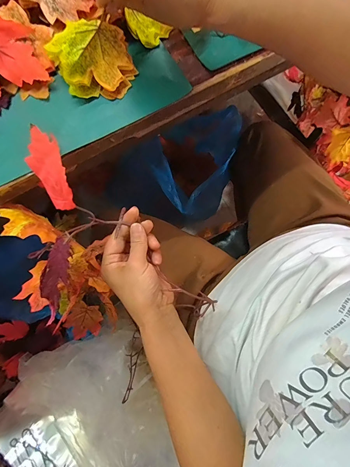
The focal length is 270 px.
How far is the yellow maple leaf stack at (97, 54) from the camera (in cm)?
32.6
